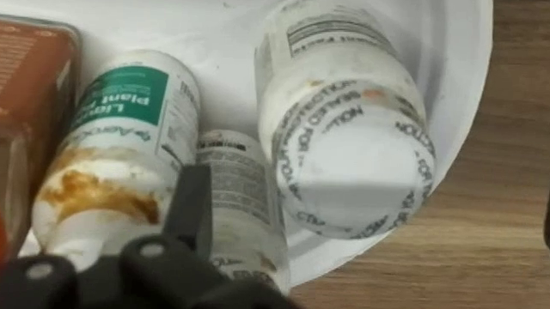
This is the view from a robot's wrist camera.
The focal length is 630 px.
Depth comparison between pixel [70, 226] and pixel [90, 270]: which is farther?
Pixel [70, 226]
How far from the camera would you say pixel [467, 268] is (mm)?
Approx. 290 mm
farther from camera: pixel [460, 48] or pixel [497, 274]?
Pixel [497, 274]
ok so pixel [165, 24] and pixel [363, 252], which one is further away from the camera in this shot
Pixel [363, 252]
How far is pixel [165, 24] to pixel [497, 274] (mm)?
Approx. 187 mm
Distance, pixel [70, 226] to pixel [363, 252] (mm)?
Approx. 136 mm
